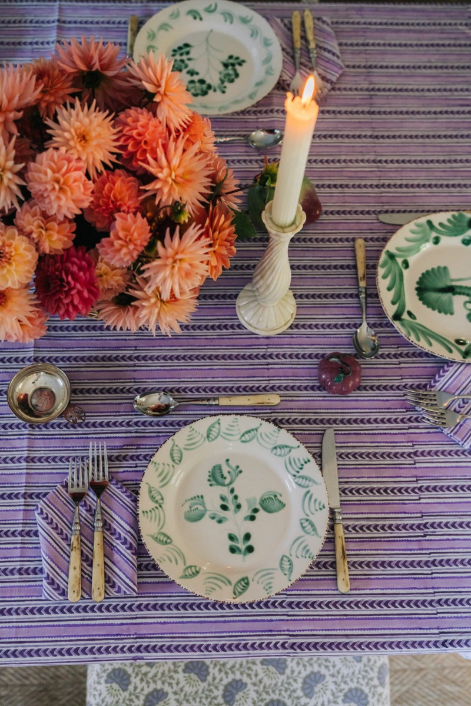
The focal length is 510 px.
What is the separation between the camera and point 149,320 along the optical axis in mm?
526

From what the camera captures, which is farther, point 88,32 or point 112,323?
point 88,32

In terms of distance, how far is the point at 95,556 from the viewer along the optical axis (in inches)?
24.7

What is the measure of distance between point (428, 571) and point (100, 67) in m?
0.71

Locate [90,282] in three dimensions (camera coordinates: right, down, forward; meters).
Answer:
(-0.14, -0.07, 0.49)

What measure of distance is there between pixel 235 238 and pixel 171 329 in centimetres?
24

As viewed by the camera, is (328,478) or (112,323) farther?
(328,478)

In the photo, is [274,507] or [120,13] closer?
[274,507]

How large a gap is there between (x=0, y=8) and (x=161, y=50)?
0.32 m

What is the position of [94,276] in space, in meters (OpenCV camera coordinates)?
(-0.13, -0.07, 0.49)

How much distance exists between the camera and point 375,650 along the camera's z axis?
0.64 meters

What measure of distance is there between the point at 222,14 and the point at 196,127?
0.54m

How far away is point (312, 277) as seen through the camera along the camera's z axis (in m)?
0.80

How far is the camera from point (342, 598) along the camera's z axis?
0.66m

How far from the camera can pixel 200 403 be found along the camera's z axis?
2.35 feet

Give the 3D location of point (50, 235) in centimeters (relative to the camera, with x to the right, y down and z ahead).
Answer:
(-17, -11, 46)

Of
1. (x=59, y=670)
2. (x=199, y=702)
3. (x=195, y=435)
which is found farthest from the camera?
(x=59, y=670)

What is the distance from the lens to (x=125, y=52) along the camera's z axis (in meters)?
0.90

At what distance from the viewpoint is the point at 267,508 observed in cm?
66

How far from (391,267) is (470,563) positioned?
1.40 feet

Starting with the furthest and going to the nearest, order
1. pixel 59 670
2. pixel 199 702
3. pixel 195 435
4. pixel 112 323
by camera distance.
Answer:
pixel 59 670
pixel 199 702
pixel 195 435
pixel 112 323

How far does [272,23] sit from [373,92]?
221 mm

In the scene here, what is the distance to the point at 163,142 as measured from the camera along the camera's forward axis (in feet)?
1.55
